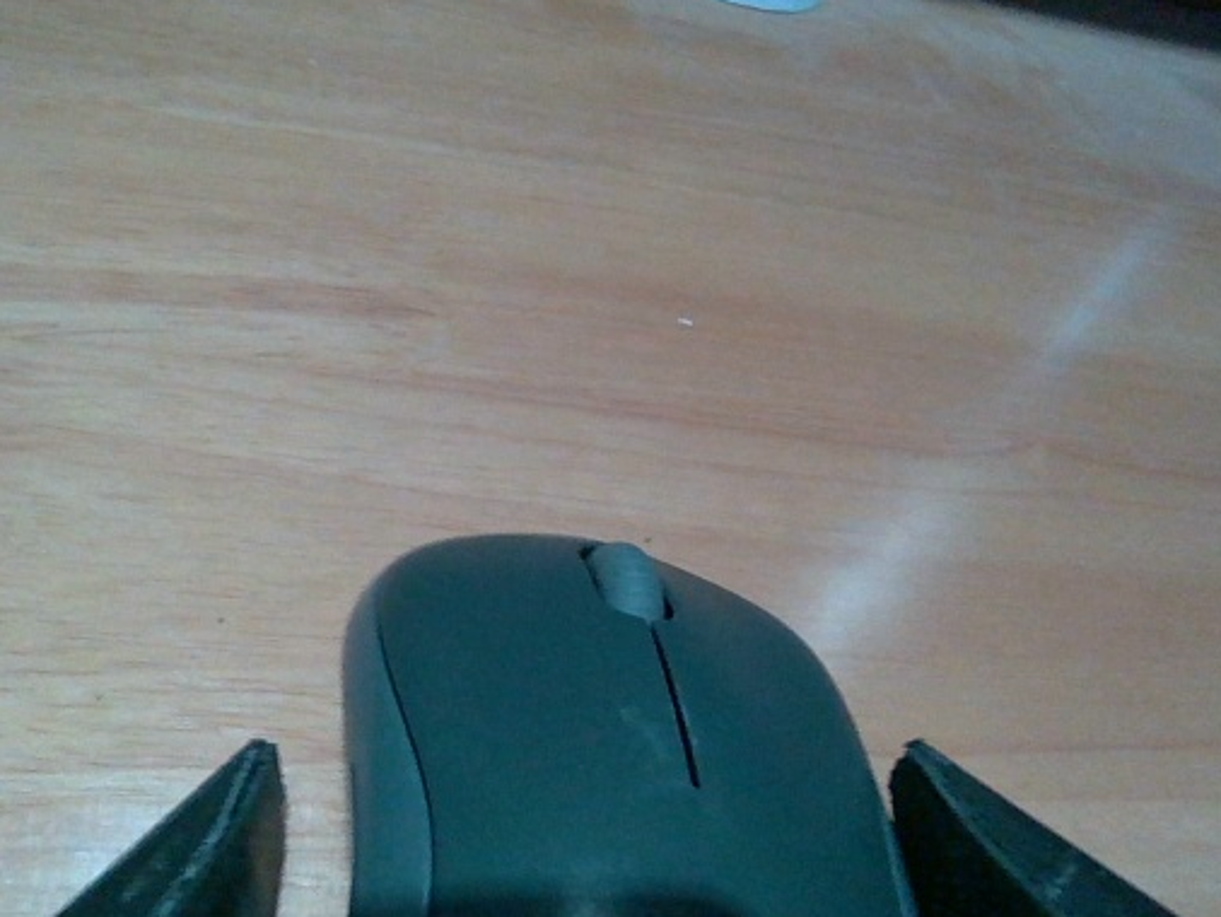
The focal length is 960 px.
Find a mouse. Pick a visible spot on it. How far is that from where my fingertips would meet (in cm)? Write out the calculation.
Where the fingertips would meet: at (575, 780), depth ≈ 10.0 cm
Mouse: at (631, 901), depth ≈ 8.2 cm
Ahead = object depth − fingertip depth = 8.2 − 10.0 = -1.8 cm
Right of the fingertips ≈ 0.3 cm
Down from the fingertips ≈ 0.6 cm
Distance = √(ahead² + right² + down²) = √((-1.8)² + 0.3² + 0.6²) = 1.9 cm
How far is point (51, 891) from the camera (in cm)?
10.0
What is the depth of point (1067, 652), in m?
0.160
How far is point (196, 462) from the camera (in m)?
0.144
